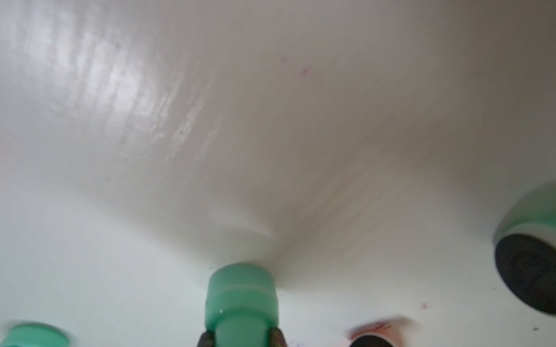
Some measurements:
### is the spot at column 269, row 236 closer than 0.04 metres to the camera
no

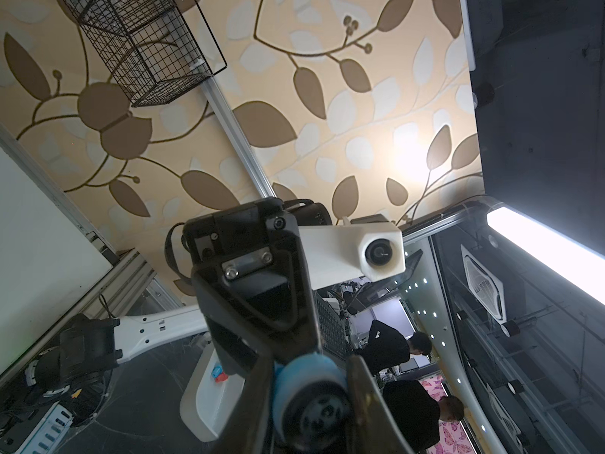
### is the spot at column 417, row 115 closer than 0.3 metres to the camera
no

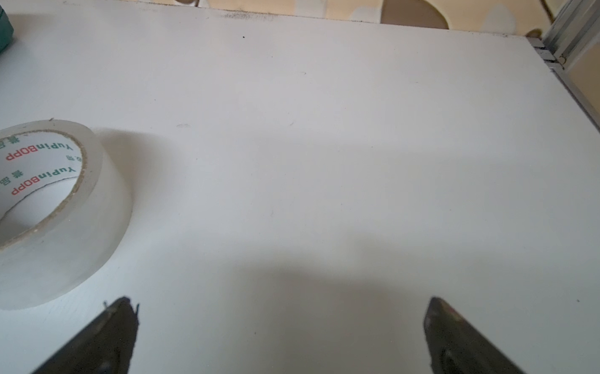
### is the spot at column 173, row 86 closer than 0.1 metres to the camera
no

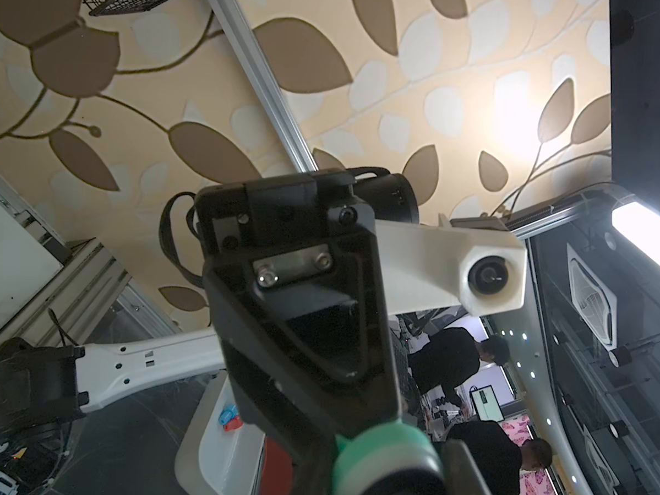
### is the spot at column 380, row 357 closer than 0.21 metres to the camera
yes

